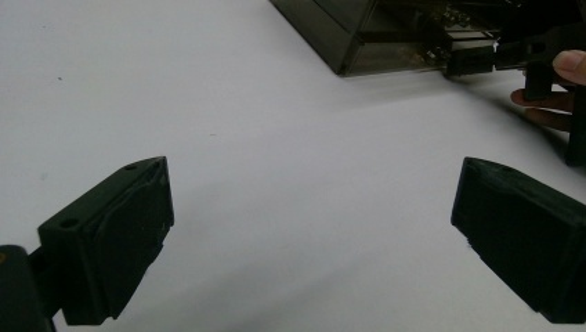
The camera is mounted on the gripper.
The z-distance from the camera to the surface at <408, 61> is 29.2 cm.
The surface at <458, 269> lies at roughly 16.3 cm from the camera.
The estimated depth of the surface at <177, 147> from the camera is 16.2 cm.
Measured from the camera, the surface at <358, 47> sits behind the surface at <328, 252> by 9.1 cm.
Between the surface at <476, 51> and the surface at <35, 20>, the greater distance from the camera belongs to the surface at <476, 51>.
